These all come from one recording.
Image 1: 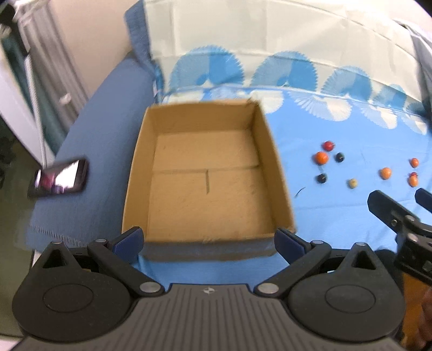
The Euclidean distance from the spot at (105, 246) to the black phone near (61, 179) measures 32 cm.
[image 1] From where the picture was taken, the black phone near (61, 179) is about 31 cm away.
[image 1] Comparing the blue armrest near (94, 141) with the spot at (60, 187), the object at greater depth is the blue armrest near (94, 141).
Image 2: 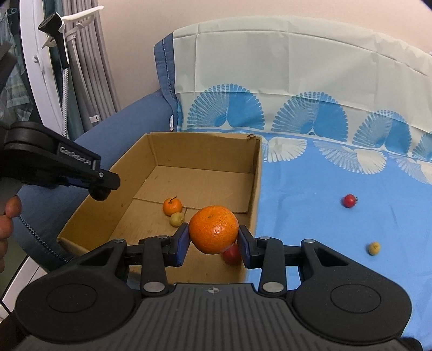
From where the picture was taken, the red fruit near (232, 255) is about 30 cm away.
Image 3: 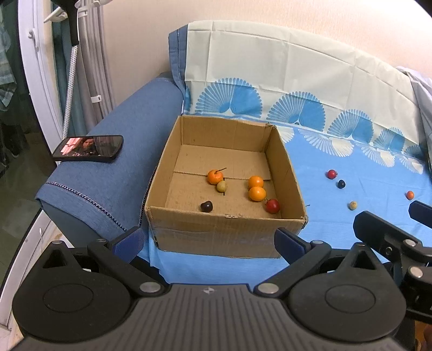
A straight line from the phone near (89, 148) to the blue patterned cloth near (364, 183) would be 84 cm long.
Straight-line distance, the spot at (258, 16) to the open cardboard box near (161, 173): 82 cm.
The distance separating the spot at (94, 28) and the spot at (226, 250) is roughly 111 cm.
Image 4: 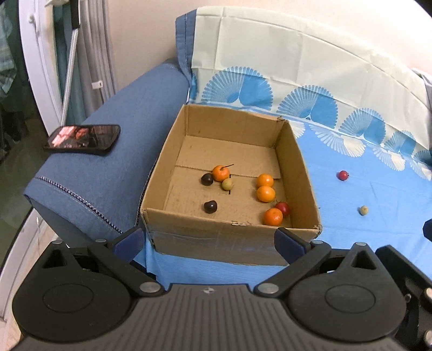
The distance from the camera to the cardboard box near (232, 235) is 29 cm.
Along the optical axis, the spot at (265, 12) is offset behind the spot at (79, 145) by 22 cm.
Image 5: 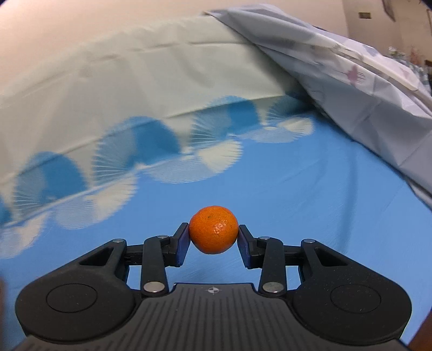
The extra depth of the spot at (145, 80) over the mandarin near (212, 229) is 37 cm.
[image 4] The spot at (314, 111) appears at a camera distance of 71 cm.
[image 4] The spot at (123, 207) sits 33 cm from the camera.
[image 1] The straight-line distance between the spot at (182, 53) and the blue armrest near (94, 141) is 43 cm.
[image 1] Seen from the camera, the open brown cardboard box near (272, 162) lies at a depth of 40 cm.
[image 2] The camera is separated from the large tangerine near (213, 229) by 12 cm.
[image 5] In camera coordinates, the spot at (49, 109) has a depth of 39 cm.
